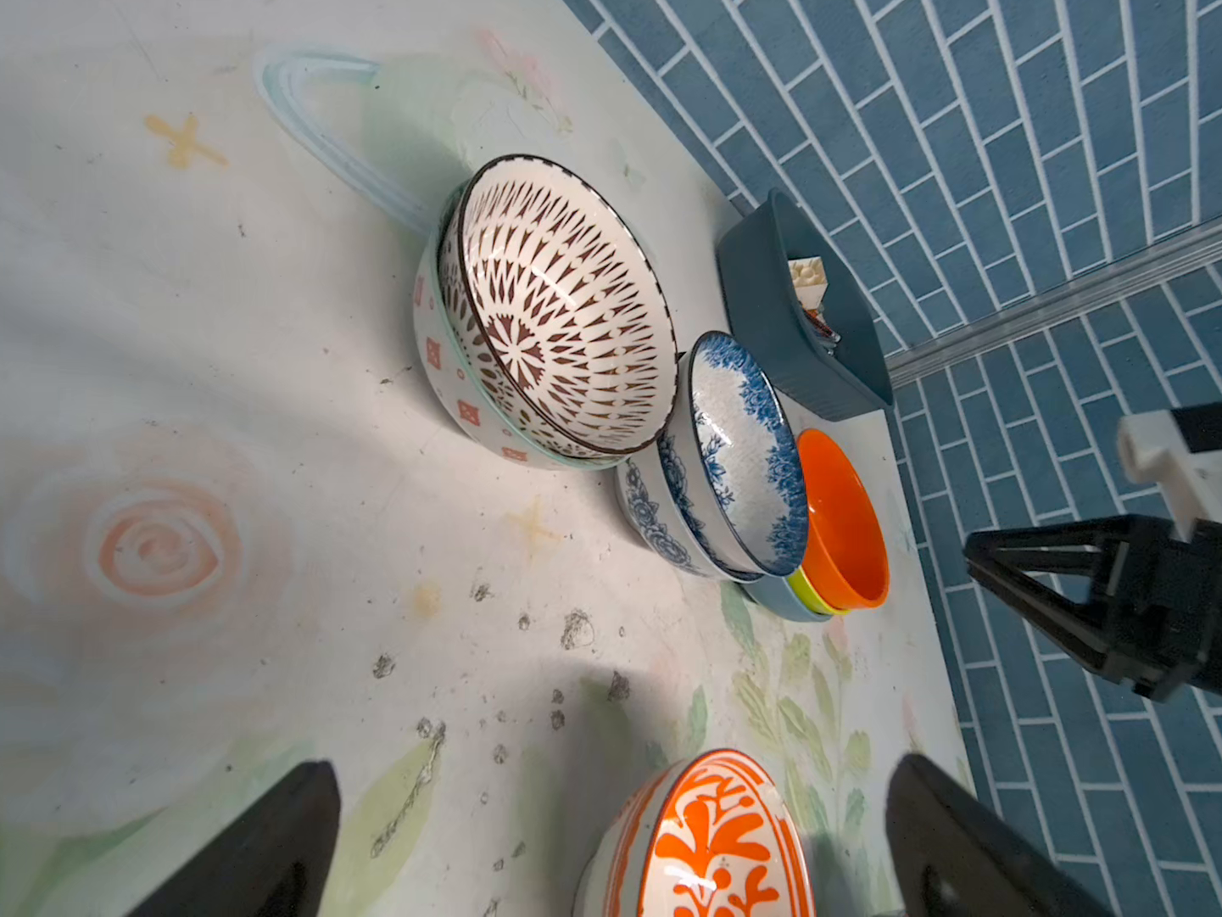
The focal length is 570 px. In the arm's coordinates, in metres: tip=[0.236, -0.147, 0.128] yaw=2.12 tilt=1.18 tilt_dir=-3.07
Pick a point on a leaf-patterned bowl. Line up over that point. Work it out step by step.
Leaf-patterned bowl: pixel (711, 847)
Where the gripper would land: (298, 771)
Error right in the picture ≈ 0.172 m
Error up in the picture ≈ -0.028 m
Picture right, in the arm's axes = (cos(yaw), sin(yaw)) = (cos(2.12), sin(2.12)) = (-0.522, 0.853)
Picture up, in the arm's axes = (-sin(yaw), cos(yaw)) = (-0.853, -0.522)
Move = error right * picture right + error up * picture up = 0.172 * (-0.522, 0.853) + (-0.028) * (-0.853, -0.522) = (-0.066, 0.161) m
New position = tip + move = (0.236, -0.147) + (-0.066, 0.161) = (0.170, 0.014) m
Length of the move = sqrt((-0.066)^2 + 0.161^2) = 0.174 m
Lined up before moving (within 0.02 m)? 0.174 >= 0.02, so no
